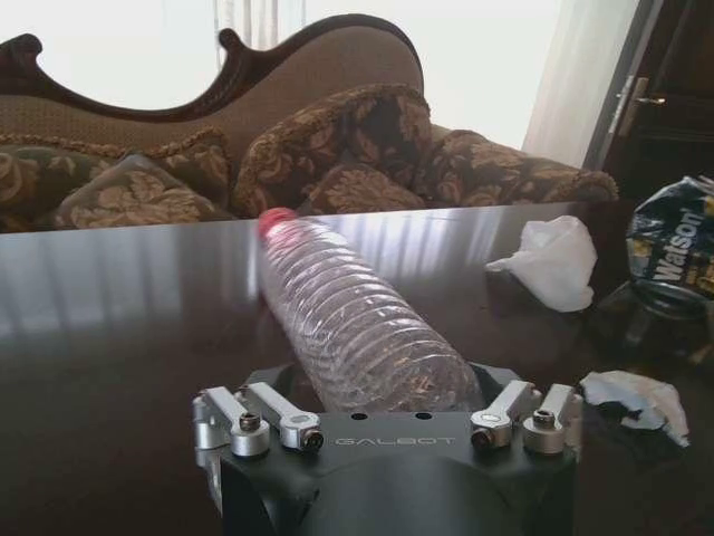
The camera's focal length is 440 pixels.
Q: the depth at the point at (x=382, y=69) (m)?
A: 1.640 m.
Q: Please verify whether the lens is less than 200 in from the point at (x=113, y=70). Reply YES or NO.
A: YES.
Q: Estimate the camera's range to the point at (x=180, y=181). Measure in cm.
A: 125.3 cm.
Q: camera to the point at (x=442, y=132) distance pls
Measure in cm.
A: 164.1 cm.
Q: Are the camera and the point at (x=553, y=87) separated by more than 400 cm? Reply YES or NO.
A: NO.
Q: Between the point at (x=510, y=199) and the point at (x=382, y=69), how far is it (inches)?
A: 29.4 in.
